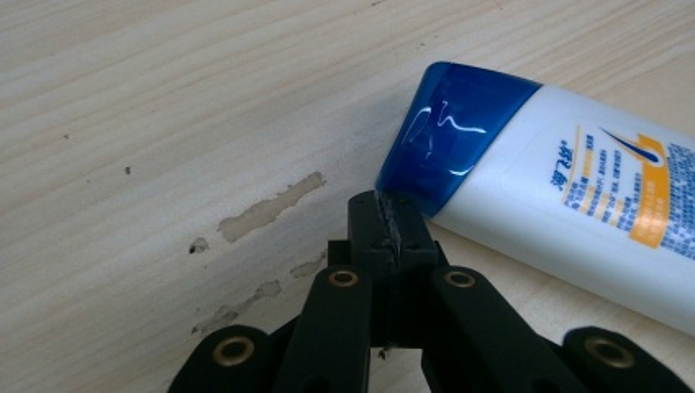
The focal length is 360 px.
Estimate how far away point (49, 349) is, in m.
0.105
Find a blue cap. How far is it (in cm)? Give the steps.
Position in the image: (469, 97)
Edges: (414, 101), (480, 154)
Apparent size = √((480 - 414)² + (154 - 101)²) = 85 px
Actual size ≈ 2.5 cm
Distance from the camera = focal length × actual size / apparent size = 360 × 2.5 / 85 = 10.6 cm
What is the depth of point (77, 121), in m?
0.124
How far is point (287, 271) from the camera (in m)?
0.115
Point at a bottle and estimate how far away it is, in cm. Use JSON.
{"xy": [551, 176], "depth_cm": 9.8}
